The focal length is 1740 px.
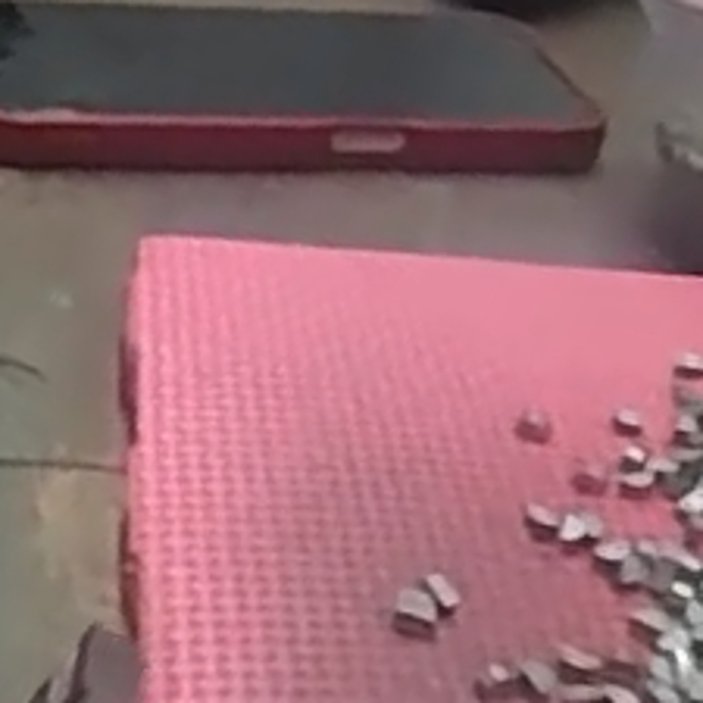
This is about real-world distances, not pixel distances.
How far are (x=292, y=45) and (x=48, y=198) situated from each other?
125mm

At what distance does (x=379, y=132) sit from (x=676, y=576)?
0.604 feet

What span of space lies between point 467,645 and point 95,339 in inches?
4.56

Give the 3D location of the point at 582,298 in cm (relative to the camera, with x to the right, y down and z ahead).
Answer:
(5.1, -1.2, 38.2)

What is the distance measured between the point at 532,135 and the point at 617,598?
0.189 meters

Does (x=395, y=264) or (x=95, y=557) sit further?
(x=395, y=264)

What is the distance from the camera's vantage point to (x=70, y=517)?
0.304 meters

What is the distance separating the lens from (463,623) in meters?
0.269

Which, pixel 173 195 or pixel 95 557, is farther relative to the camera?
pixel 173 195

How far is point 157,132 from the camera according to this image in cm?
41.4

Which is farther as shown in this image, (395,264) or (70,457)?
(395,264)

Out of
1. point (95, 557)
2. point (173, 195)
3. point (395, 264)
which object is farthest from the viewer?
point (173, 195)

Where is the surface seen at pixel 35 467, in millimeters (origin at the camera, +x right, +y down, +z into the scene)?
(-56, 20, 314)

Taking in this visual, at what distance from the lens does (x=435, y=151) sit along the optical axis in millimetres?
438

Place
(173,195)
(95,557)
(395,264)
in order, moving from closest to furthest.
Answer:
(95,557) < (395,264) < (173,195)

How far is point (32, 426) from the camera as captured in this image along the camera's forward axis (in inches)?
12.78

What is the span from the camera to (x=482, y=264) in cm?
37.8

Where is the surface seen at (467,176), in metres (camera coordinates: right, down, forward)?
(0.029, -0.044, 0.441)

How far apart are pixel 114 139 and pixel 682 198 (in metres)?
0.136

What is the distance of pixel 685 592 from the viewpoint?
0.922 feet

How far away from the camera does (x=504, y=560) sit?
0.284m

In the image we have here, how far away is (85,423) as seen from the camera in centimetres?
32.6

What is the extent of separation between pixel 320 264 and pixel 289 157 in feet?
0.206
